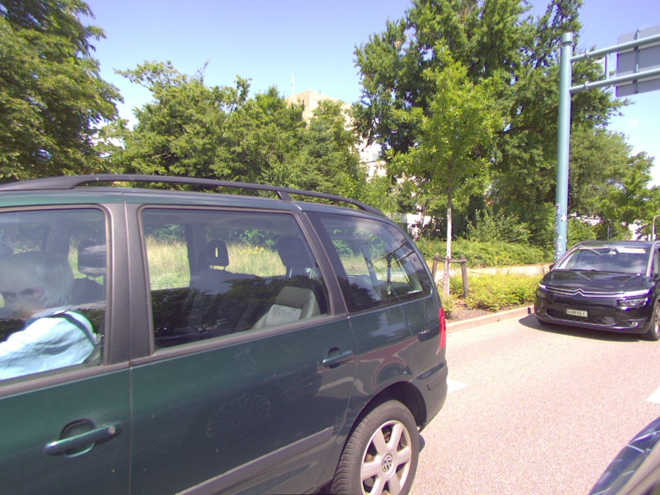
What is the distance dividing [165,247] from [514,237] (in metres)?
25.5

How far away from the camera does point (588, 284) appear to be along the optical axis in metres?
6.99

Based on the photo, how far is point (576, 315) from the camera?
7.24m

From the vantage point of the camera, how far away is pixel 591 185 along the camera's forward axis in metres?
33.3

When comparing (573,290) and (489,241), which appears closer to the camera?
(573,290)

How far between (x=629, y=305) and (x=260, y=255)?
708cm

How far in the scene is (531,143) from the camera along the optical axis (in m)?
23.9

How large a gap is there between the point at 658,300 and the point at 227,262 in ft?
23.8

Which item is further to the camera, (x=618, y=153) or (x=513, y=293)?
(x=618, y=153)

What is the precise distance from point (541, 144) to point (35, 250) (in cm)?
2607

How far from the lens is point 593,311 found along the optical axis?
685 centimetres

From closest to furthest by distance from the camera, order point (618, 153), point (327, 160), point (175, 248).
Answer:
point (175, 248) → point (327, 160) → point (618, 153)

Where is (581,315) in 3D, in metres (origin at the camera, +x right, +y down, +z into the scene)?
(4.17, 1.09, 7.04)

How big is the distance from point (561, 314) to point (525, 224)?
19.2m

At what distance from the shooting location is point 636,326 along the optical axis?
6.70m

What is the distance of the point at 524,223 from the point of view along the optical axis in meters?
24.8

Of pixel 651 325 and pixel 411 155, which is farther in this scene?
pixel 411 155

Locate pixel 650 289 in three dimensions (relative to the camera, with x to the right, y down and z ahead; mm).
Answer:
(5123, 643, 6832)

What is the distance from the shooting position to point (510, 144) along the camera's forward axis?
23194 millimetres

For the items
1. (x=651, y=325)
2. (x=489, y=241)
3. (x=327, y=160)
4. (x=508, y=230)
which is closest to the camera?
(x=651, y=325)

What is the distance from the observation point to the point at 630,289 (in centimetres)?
684

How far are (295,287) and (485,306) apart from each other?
644 cm

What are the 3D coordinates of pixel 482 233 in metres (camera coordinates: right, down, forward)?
(8.46, -0.75, 23.33)
